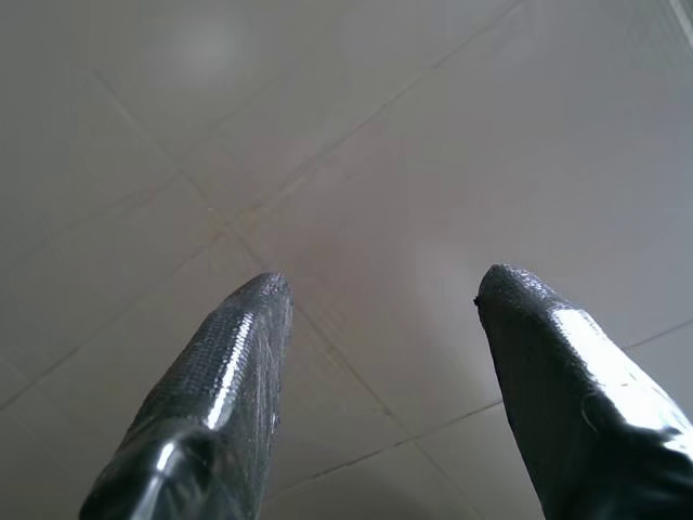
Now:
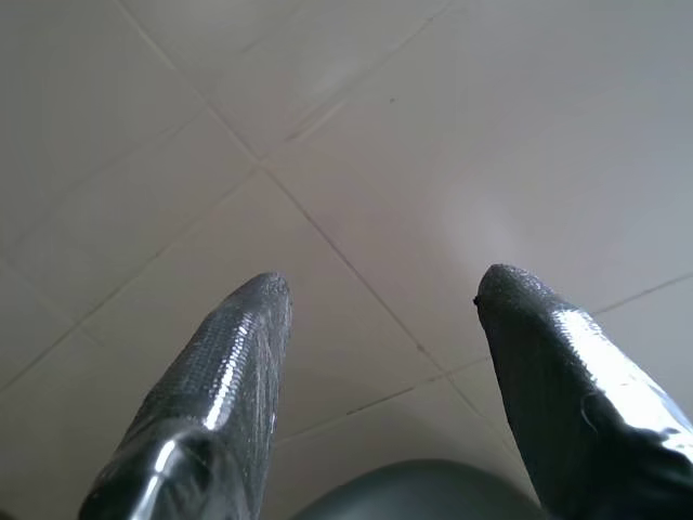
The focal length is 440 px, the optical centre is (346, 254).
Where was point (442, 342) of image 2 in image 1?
[409, 406]
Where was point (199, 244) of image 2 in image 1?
[165, 304]
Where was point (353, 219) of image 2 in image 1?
[320, 283]
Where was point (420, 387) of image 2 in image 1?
[388, 451]
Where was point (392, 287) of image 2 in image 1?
[359, 351]
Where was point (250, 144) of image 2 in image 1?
[219, 209]
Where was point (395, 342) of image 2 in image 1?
[362, 406]
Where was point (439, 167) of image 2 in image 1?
[403, 236]
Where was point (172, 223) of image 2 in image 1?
[138, 283]
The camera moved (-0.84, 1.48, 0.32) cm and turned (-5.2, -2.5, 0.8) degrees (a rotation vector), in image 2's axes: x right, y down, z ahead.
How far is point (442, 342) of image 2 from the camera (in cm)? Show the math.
In image 1: (409, 406)
Lens distortion: small
With the camera's turn undone = (409, 406) rotated by (5.2, 2.5, -0.8) degrees = (429, 362)
Disparity in y = 362 - 342 = 20 px
Pixels from centre = 362 - 254 = 108 px
Depth = (focal length × move down - pixels from centre × move ahead) / disparity = (440 × 1.48 - 108 × 0.32) / 20 = (651.2 - 34.56) / 20 = 616.64 / 20 = 30.8 cm
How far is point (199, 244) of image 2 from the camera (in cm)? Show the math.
In image 1: (165, 304)
Lens distortion: small
With the camera's turn undone = (165, 304) rotated by (5.2, 2.5, -0.8) degrees = (189, 266)
Disparity in y = 266 - 244 = 22 px
Pixels from centre = 266 - 254 = 12 px
Depth = (focal length × move down - pixels from centre × move ahead) / disparity = (440 × 1.48 - 12 × 0.32) / 22 = (651.2 - 3.84) / 22 = 647.36 / 22 = 29.4 cm
